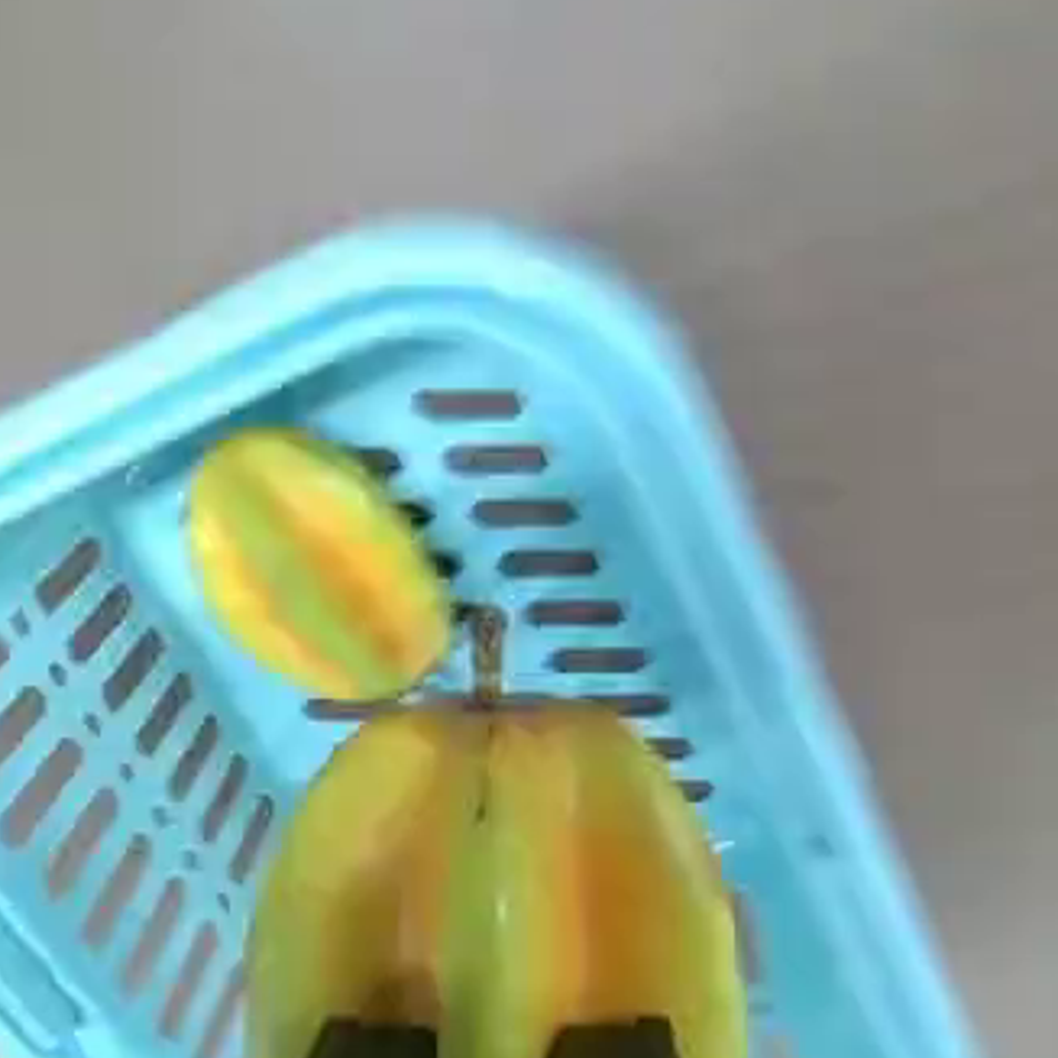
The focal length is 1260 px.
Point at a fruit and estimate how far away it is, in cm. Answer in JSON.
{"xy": [312, 561], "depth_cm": 39.2}
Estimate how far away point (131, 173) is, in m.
0.396
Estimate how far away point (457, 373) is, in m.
0.421
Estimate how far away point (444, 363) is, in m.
0.420
